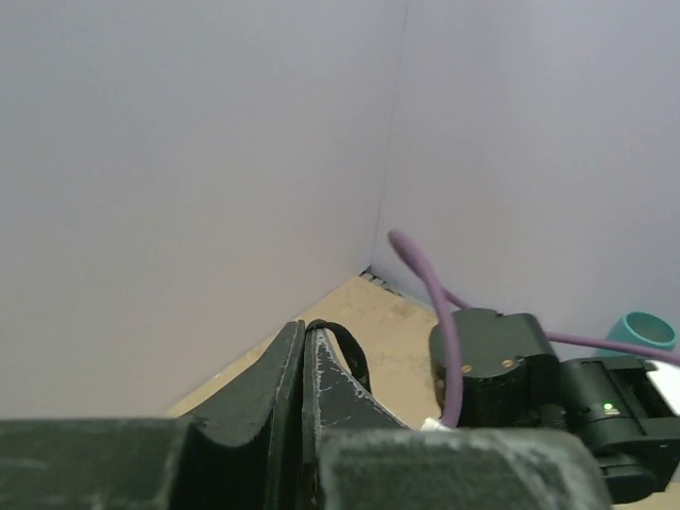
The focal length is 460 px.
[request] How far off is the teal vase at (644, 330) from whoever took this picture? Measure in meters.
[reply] 0.660
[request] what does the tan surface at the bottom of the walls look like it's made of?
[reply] it looks like it's made of wood.
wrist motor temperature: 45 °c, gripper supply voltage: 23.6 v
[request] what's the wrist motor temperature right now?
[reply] the wrist motor is at 45 °c.
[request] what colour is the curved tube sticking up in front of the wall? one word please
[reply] purple
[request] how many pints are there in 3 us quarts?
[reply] there are 6 us pints in 3 us quarts.
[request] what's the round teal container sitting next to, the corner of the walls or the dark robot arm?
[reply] the dark robot arm
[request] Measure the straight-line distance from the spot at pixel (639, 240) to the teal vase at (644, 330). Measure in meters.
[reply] 0.151
